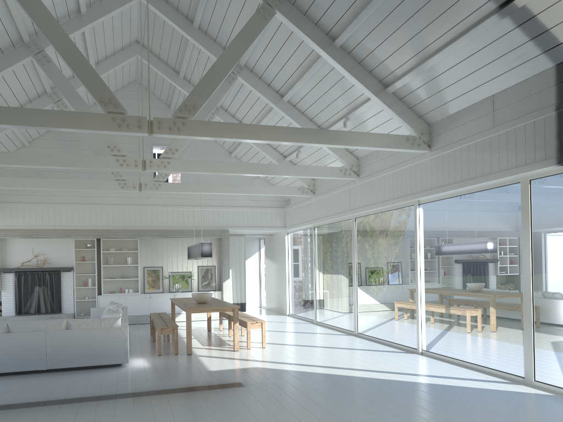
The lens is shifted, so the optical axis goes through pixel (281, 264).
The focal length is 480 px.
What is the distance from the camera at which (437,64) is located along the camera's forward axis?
237 inches

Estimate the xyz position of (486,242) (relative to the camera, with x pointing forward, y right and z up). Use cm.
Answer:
(621, 262, 28)

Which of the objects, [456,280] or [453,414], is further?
[456,280]

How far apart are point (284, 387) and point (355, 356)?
2.15 metres

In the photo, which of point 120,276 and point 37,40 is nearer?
point 37,40

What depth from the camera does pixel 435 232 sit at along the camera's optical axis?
723 cm

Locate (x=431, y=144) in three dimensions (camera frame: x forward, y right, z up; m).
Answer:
(7.15, 2.21, 1.77)

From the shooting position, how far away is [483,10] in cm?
500

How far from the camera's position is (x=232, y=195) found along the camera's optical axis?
43.7 feet

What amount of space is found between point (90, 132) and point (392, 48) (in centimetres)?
393

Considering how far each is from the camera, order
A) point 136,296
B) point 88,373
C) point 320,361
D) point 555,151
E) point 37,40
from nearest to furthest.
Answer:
point 555,151
point 88,373
point 320,361
point 37,40
point 136,296

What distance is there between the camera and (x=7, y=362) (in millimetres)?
6568

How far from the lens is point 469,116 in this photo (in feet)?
20.8

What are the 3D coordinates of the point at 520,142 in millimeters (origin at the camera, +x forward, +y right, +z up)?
(5542, 2738, 1391)

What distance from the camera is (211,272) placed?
13446 millimetres

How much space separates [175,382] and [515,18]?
5.52m

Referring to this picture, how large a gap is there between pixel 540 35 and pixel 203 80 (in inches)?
150

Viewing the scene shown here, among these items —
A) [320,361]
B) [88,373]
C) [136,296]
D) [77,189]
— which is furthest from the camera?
[136,296]

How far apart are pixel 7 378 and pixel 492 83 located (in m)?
7.20

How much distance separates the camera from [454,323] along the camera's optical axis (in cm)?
684

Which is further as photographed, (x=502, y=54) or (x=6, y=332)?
(x=6, y=332)

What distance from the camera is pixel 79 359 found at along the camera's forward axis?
684cm

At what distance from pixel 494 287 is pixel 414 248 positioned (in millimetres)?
1773
